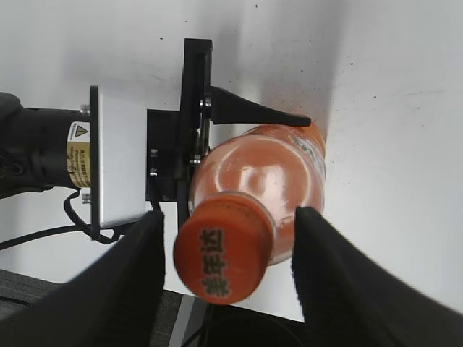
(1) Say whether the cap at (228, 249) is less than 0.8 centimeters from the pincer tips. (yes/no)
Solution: No.
